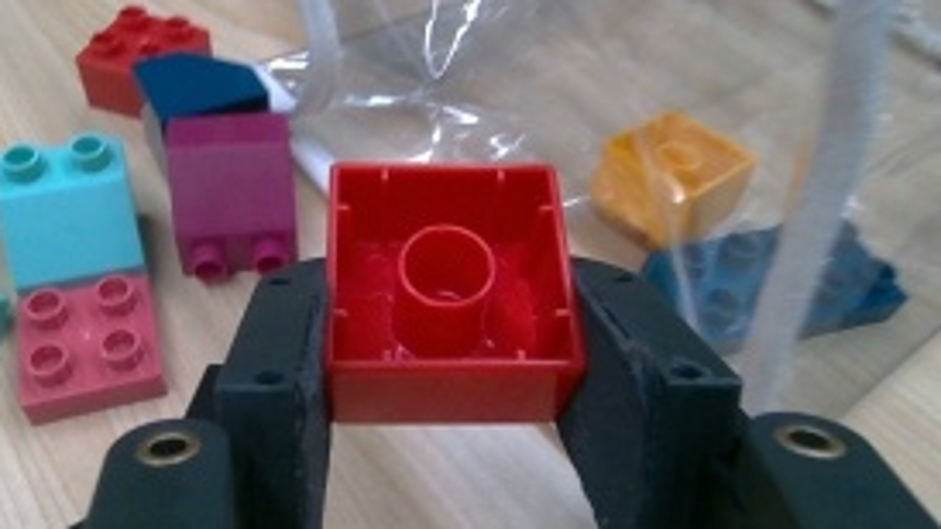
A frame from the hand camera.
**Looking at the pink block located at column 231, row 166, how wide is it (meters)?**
~0.030 meters

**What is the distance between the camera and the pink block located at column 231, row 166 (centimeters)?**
~19.1 centimeters

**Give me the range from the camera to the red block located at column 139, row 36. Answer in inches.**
~9.5 inches

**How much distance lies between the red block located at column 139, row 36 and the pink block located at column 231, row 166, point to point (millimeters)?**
~81 millimeters

